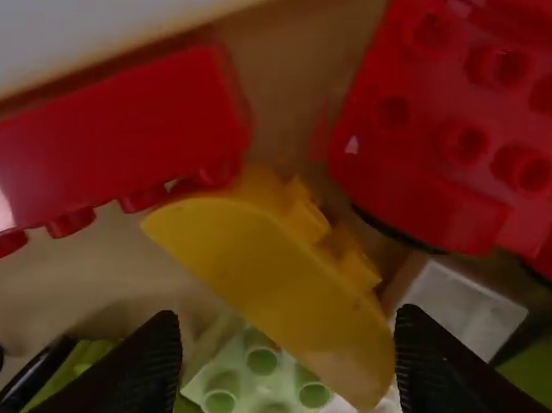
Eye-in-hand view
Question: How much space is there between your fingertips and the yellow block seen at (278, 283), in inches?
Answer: 0.9

